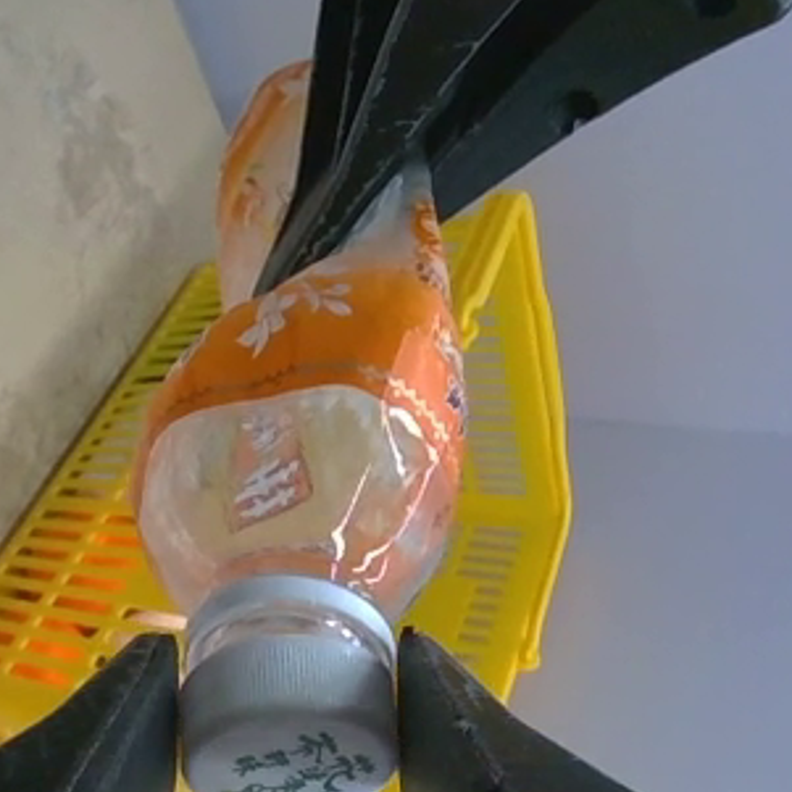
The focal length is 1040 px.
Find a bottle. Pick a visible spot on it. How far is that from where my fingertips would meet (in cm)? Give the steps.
Where the fingertips would meet: pixel (284, 656), depth ≈ 14.9 cm
Bottle: pixel (301, 451), depth ≈ 15.6 cm
Ahead = object depth - fingertip depth = 15.6 - 14.9 = 0.7 cm
Right of the fingertips ≈ 0.2 cm
Down from the fingertips ≈ -3.0 cm
Total distance = √(ahead² + right² + down²) = √(0.7² + 0.2² + (-3.0)²) = 3.1 cm
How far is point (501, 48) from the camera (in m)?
0.188
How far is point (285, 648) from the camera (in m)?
0.136
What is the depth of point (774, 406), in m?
0.849
